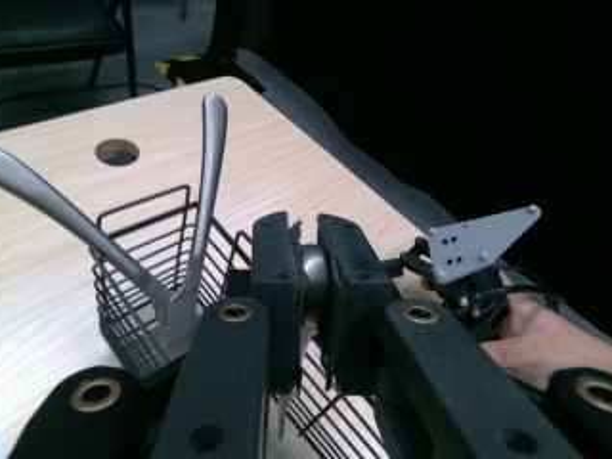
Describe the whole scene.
A black gripper grasps a metal object above a wire basket on a light wood table, and two more metal utensils lean in the basket. On the right, a person's hand is next to a black device with a light grey plate attached. Part of a dark chair is visible at the top left, and the background at the top right is black.
Need to know the nearer one: the utensil handle seen at column 312, row 270 or the point at column 39, row 155. Format: JSON
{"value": "utensil handle seen at column 312, row 270"}
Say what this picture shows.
A black gripper holds a shiny metal object over a black wire basket with metal utensils in it, on a light wooden table.
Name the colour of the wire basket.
The wire basket is black.
